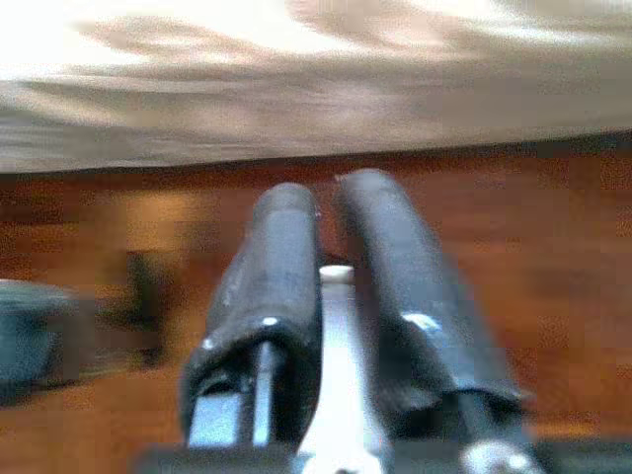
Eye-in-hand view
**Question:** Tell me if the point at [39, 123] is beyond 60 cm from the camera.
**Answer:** No

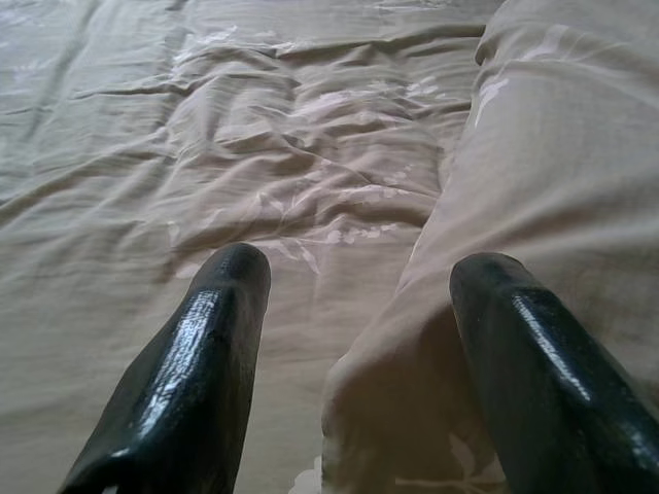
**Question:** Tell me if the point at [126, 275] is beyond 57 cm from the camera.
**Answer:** No

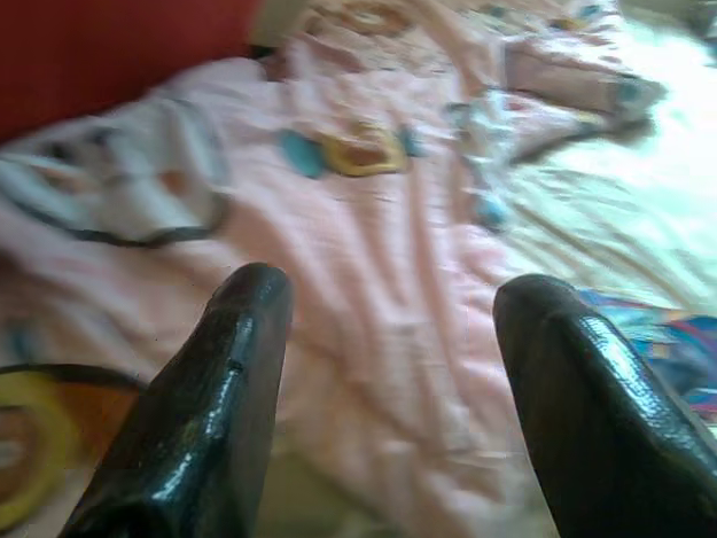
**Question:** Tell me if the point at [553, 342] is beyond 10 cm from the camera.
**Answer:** No

